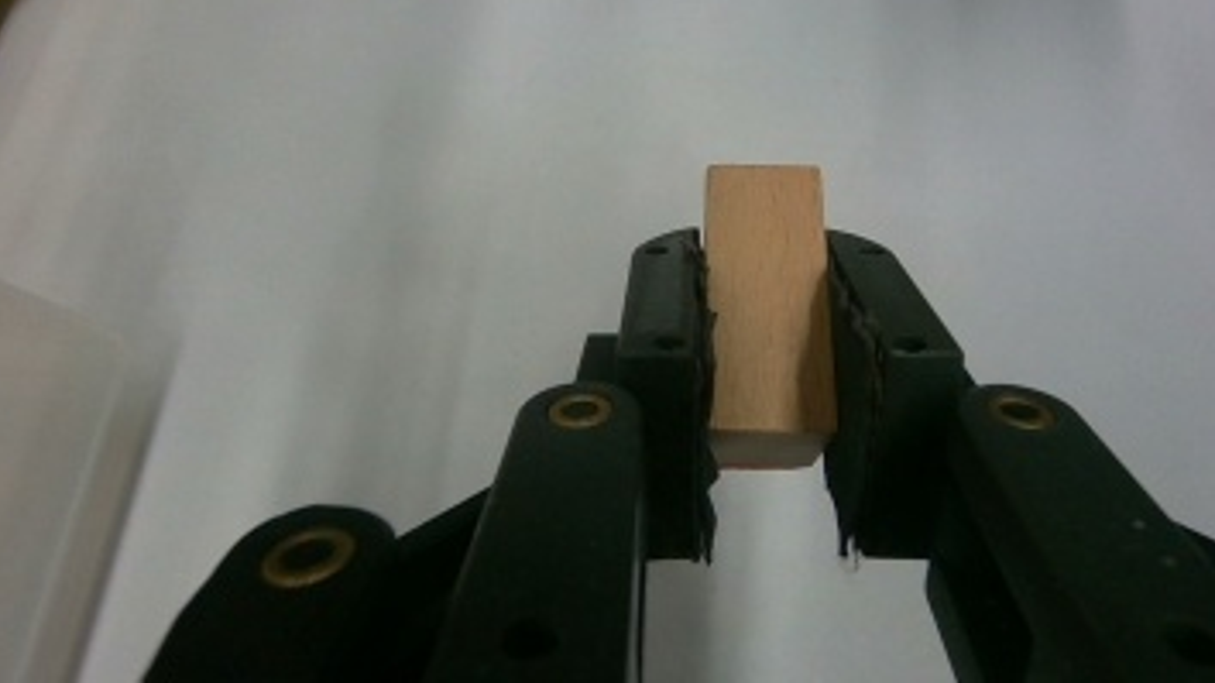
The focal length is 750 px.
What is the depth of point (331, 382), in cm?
16.4
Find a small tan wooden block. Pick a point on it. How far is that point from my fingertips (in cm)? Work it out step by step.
Where the fingertips would meet: pixel (749, 321), depth ≈ 11.4 cm
Small tan wooden block: pixel (773, 406), depth ≈ 8.6 cm
Ahead = object depth − fingertip depth = 8.6 − 11.4 = -2.8 cm
Right of the fingertips ≈ 0.0 cm
Down from the fingertips ≈ 0.8 cm
Distance = √(ahead² + right² + down²) = √((-2.8)² + 0.0² + 0.8²) = 2.9 cm
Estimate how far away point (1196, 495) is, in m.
0.153
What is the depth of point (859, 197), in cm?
17.9
